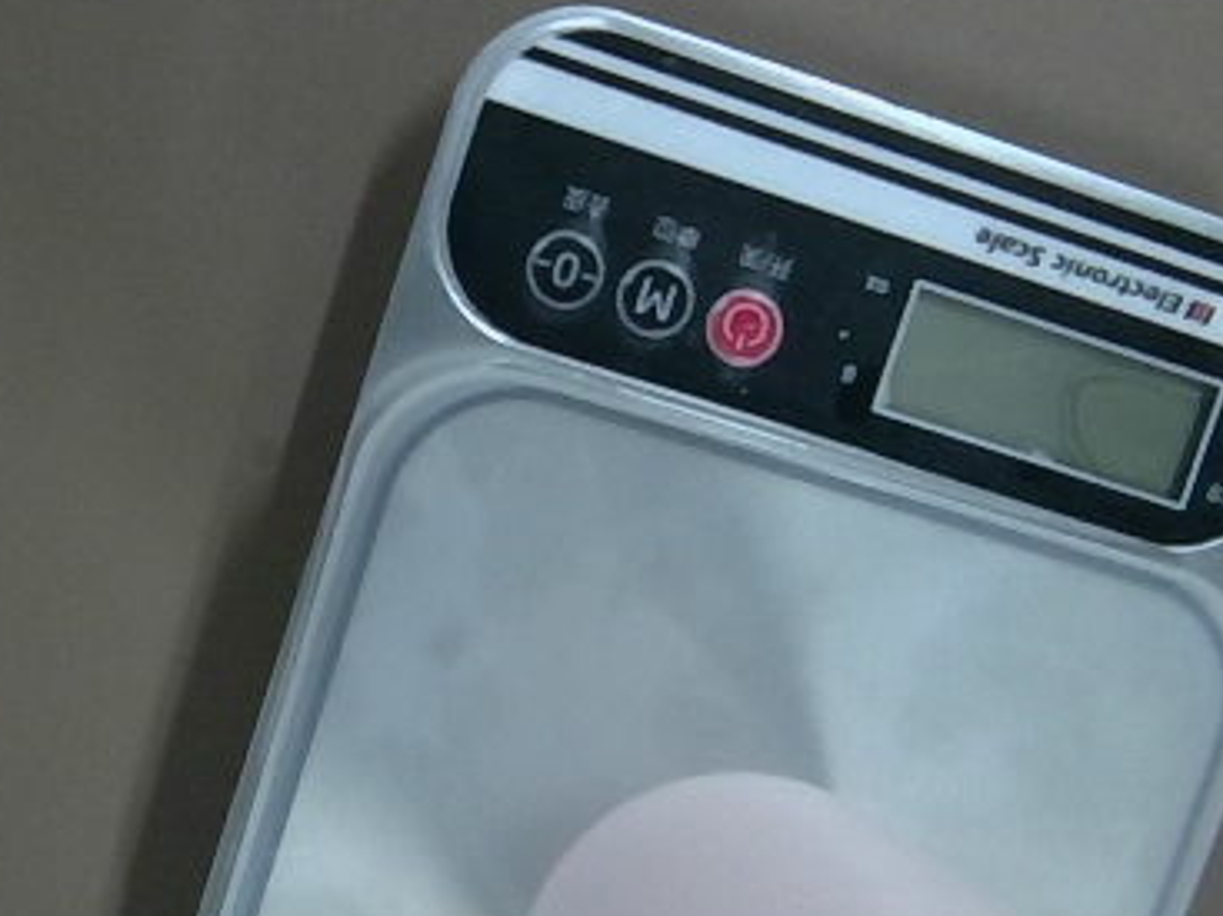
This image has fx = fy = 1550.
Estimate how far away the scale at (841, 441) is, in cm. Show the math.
Physical size ≈ 14.6 cm
Edges: (300, 600), (1197, 879)
Apparent size = √((1197 - 300)² + (879 - 600)²) = 939 px
Depth = focal length × physical size / apparent size = 1550 × 14.6 / 939 = 24.1 cm
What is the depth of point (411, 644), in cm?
22.4
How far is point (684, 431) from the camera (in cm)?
22.2
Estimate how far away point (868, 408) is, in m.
0.240
